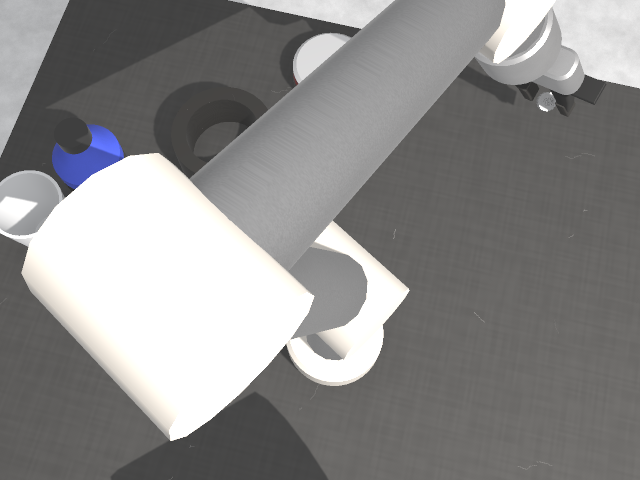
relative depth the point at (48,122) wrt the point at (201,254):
55.8 cm
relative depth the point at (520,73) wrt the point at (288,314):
28.7 cm
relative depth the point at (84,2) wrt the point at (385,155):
51.3 cm
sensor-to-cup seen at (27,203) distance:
72.2 cm
